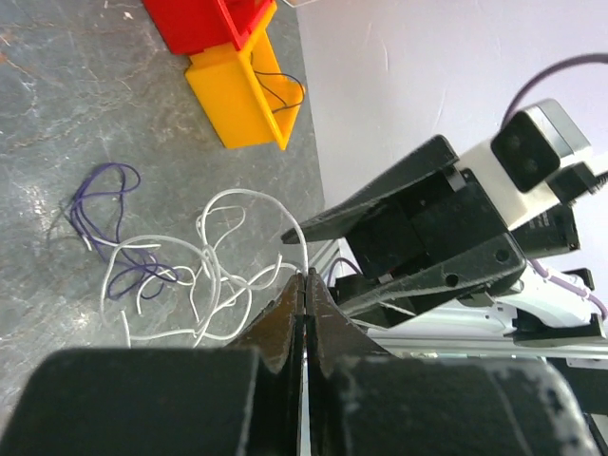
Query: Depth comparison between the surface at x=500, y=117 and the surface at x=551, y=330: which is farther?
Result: The surface at x=500, y=117.
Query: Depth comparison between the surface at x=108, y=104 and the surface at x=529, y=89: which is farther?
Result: The surface at x=529, y=89.
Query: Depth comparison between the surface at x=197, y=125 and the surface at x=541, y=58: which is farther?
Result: The surface at x=541, y=58.
